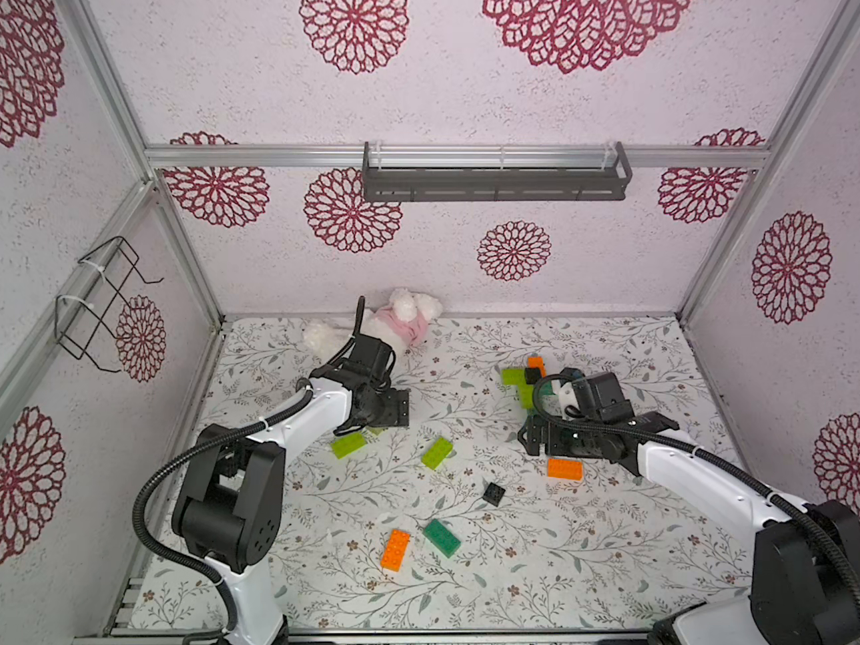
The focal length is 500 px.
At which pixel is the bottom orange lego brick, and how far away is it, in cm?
(392, 555), 85.6 cm
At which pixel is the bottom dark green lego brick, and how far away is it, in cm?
(440, 536), 87.7 cm
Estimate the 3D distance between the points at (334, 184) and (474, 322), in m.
0.461
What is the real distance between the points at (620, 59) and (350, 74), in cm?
45.5
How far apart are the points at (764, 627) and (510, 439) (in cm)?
57.3
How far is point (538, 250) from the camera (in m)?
1.144
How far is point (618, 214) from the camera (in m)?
1.071
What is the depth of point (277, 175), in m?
0.992
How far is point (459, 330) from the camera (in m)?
1.216
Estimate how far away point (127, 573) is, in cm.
89.2
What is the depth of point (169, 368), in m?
1.074
